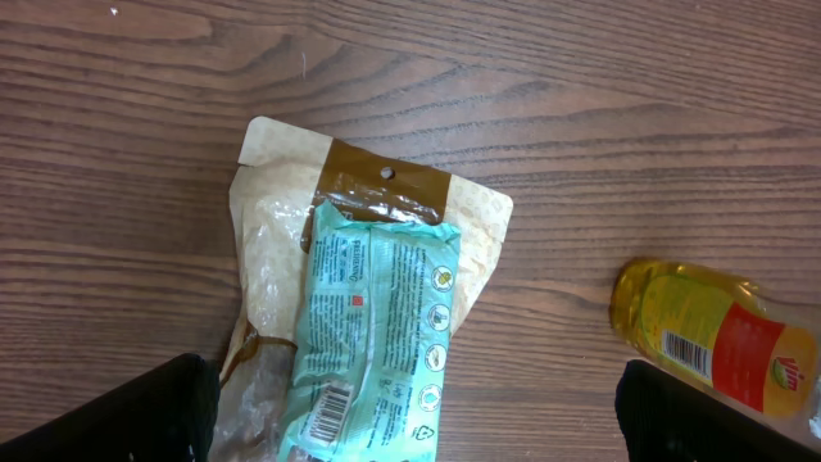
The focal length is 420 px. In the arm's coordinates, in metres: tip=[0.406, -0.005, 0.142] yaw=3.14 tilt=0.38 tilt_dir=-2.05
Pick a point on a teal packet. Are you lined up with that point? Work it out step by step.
Teal packet: pixel (380, 280)
Spot straight below the gripper: (370, 275)
Error right in the picture: about 0.005 m
Error up in the picture: about -0.003 m
Picture right, in the arm's axes = (cos(yaw), sin(yaw)) = (cos(3.14), sin(3.14)) = (-1.000, 0.002)
Picture up, in the arm's axes = (-sin(yaw), cos(yaw)) = (-0.002, -1.000)
Move = error right * picture right + error up * picture up = 0.005 * (-1.000, 0.002) + (-0.003) * (-0.002, -1.000) = (-0.005, 0.003) m
Target = tip + move = (0.406, -0.005) + (-0.005, 0.003) = (0.401, -0.002) m
Length of the move = sqrt((-0.005)^2 + 0.003^2) = 0.006 m
Lined up (within 0.02 m)? 0.006 < 0.02, so yes
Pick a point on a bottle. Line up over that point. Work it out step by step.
Bottle: pixel (694, 316)
Spot straight below the gripper: (370, 275)
Error right in the picture: about 0.173 m
Error up in the picture: about -0.027 m
Picture right, in the arm's axes = (cos(yaw), sin(yaw)) = (cos(3.14), sin(3.14)) = (-1.000, 0.002)
Picture up, in the arm's axes = (-sin(yaw), cos(yaw)) = (-0.002, -1.000)
Move = error right * picture right + error up * picture up = 0.173 * (-1.000, 0.002) + (-0.027) * (-0.002, -1.000) = (-0.173, 0.027) m
Target = tip + move = (0.406, -0.005) + (-0.173, 0.027) = (0.233, 0.022) m
Length of the move = sqrt((-0.173)^2 + 0.027^2) = 0.175 m
Lined up to begin with (within 0.02 m)? 0.175 >= 0.02, so no
